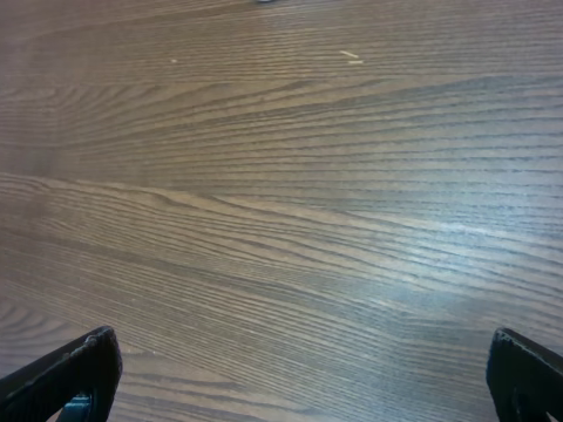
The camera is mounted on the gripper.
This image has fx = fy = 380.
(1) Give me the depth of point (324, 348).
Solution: 31.1 centimetres
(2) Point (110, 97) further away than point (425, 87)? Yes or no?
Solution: yes
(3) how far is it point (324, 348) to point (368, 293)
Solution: 5.9 centimetres
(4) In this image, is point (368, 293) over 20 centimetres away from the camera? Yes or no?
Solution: yes
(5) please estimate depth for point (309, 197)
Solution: 34.0 centimetres
